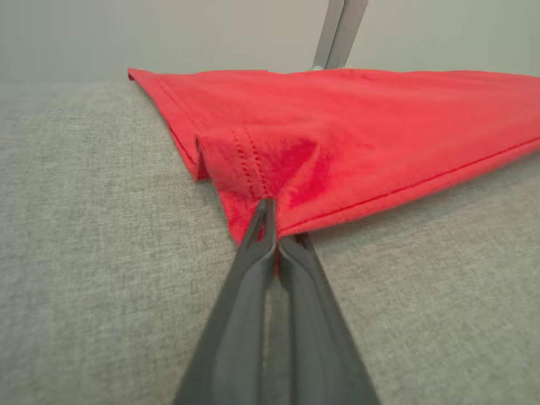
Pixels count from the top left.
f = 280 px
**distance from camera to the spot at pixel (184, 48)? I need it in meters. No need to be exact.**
I'd say 0.41 meters.

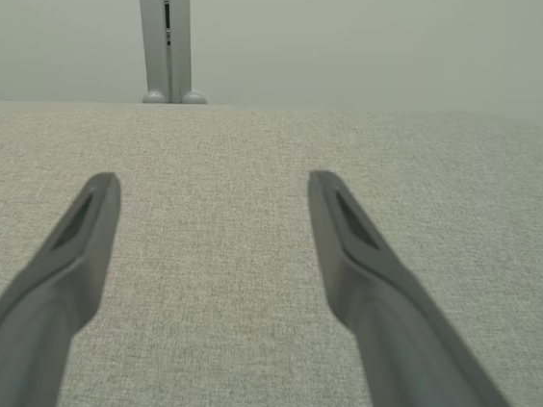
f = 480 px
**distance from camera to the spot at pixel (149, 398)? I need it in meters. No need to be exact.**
I'd say 0.20 meters.

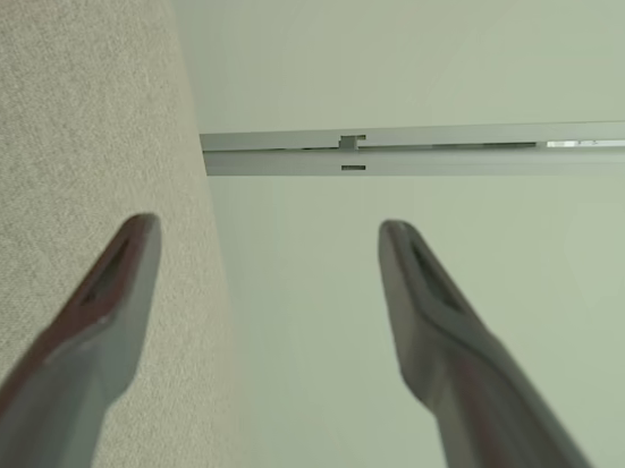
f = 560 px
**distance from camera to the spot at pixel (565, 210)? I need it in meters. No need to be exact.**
I'd say 0.80 meters.

